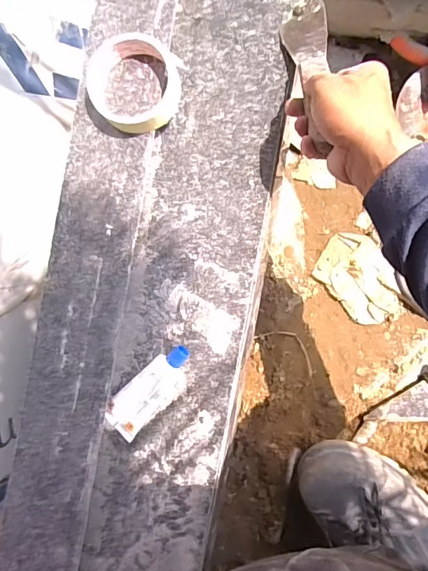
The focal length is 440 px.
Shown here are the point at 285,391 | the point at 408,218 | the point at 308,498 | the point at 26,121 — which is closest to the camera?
the point at 408,218

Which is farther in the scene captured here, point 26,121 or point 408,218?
point 26,121

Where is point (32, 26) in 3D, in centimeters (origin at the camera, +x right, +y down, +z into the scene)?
(-25.7, -36.7, 65.3)

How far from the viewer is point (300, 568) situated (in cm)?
23.1

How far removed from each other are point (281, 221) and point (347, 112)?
0.26 metres

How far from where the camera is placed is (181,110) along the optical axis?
18.39 inches

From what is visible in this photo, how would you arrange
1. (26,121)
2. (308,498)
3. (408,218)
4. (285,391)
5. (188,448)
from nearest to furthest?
(408,218)
(188,448)
(308,498)
(285,391)
(26,121)

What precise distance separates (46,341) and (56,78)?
459 millimetres

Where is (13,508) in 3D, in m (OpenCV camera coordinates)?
(-0.202, 0.225, 0.446)

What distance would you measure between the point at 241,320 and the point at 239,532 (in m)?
0.31

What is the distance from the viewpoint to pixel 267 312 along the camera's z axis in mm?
574

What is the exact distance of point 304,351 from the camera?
57.1cm

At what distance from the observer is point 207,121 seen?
1.513ft

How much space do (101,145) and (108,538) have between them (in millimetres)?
401

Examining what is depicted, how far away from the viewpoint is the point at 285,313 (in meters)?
0.58

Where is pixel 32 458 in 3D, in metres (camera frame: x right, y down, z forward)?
(-0.182, 0.175, 0.445)

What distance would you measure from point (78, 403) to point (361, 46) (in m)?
0.56

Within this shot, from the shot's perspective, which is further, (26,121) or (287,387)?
(26,121)

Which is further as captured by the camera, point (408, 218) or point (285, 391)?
point (285, 391)

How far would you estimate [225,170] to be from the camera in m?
0.45

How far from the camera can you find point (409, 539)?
0.45m

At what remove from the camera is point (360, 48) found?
57.6 centimetres

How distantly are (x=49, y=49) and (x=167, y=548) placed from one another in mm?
696
